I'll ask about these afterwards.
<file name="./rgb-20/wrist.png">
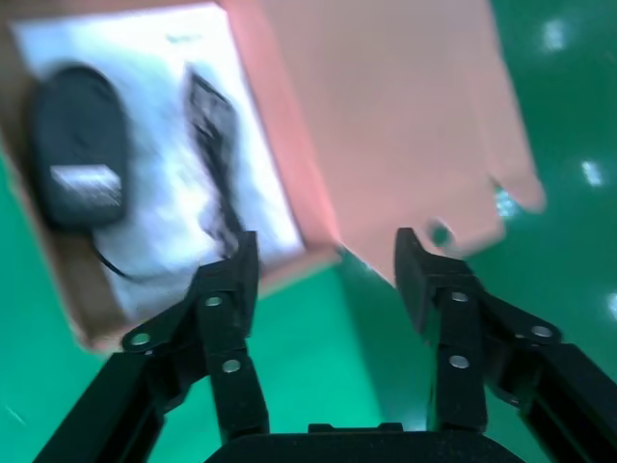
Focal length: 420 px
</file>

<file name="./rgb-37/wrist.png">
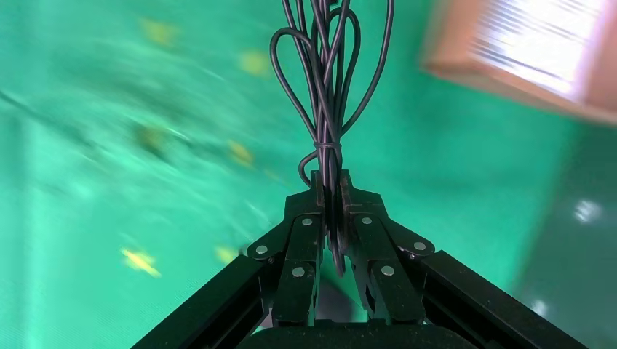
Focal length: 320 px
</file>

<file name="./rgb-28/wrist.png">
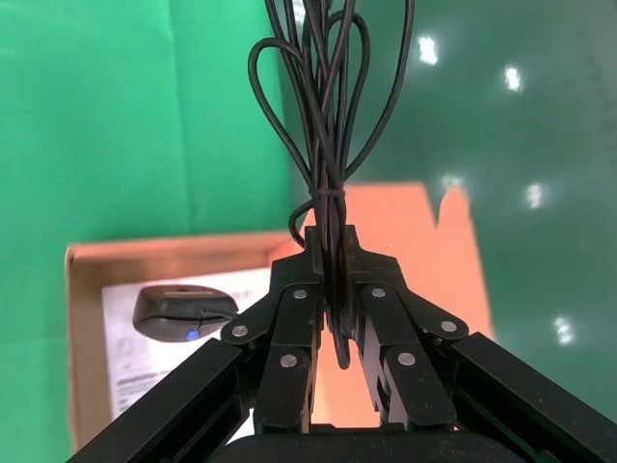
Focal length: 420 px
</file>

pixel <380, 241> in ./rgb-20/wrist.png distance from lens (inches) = 13.9
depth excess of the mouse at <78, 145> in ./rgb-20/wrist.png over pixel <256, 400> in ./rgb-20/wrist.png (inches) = 7.3
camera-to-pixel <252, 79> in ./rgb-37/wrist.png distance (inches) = 8.6
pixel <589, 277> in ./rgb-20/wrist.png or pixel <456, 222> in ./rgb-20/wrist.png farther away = pixel <589, 277> in ./rgb-20/wrist.png
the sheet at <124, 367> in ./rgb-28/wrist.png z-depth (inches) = 12.2
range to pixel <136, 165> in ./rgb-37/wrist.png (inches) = 8.2
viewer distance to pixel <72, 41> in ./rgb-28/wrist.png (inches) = 13.6
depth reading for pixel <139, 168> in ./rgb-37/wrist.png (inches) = 8.2
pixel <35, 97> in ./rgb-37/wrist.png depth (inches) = 7.0
